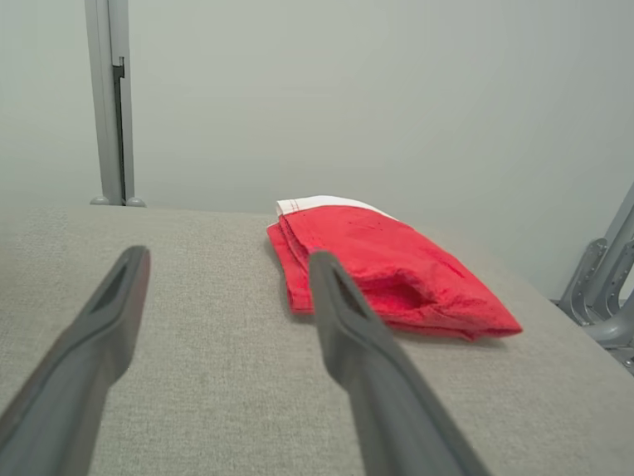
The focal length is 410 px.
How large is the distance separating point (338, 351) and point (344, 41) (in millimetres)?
707

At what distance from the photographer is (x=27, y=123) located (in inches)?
24.80

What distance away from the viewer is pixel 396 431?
0.069m

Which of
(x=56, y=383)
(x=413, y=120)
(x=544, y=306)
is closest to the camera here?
(x=56, y=383)

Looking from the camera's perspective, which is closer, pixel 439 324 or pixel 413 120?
pixel 439 324

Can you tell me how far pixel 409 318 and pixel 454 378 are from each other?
0.049 metres

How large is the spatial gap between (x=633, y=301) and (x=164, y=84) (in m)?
1.002

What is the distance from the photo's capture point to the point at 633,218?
3.114 feet

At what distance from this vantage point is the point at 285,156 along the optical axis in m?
0.771

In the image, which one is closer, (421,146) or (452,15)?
(452,15)

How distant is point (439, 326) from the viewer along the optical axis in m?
0.330

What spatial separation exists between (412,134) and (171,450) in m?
0.721

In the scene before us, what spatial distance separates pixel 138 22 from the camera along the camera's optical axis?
23.90 inches

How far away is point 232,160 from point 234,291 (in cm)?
47.6

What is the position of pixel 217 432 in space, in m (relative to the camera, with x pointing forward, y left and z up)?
(0.218, 0.055, -0.109)

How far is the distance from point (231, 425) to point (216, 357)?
0.050 metres

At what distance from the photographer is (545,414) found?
294 mm

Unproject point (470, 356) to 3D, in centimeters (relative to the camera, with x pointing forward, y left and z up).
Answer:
(32.7, -11.2, -8.8)

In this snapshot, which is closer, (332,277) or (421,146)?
(332,277)

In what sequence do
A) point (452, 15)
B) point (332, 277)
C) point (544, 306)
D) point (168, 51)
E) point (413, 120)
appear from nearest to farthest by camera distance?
1. point (332, 277)
2. point (544, 306)
3. point (168, 51)
4. point (452, 15)
5. point (413, 120)

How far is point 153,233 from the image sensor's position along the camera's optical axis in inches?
15.55

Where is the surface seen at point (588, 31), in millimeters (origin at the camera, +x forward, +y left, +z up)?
(773, -460, 355)

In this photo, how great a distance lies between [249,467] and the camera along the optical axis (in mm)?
207
